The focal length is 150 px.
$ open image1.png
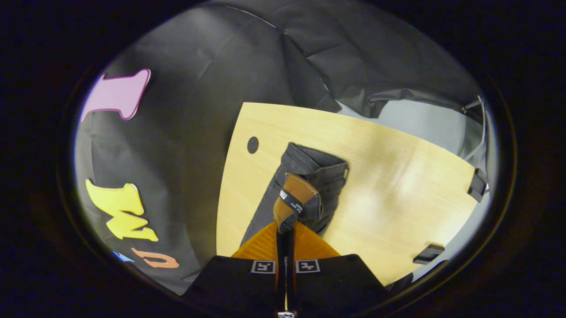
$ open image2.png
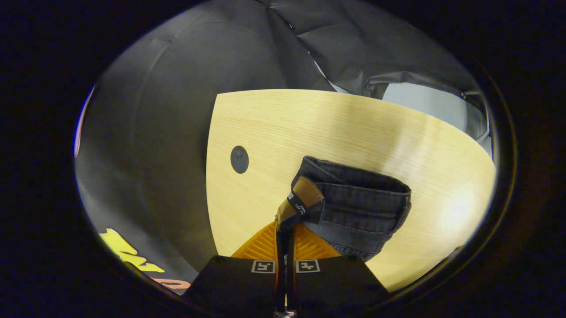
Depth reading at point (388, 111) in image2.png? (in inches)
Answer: 5.2 inches
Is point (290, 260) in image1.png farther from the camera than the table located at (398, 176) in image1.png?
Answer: no
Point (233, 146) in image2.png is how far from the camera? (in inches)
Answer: 11.6 inches
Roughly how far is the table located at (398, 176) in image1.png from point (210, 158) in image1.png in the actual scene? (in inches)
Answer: 21.6 inches
